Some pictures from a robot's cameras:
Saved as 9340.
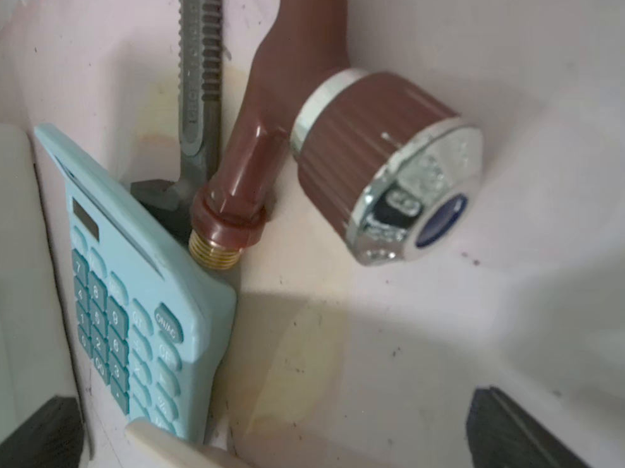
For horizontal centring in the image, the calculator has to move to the right.
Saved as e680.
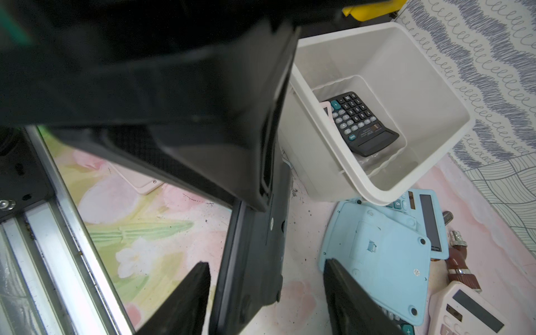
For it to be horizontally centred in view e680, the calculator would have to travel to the left.
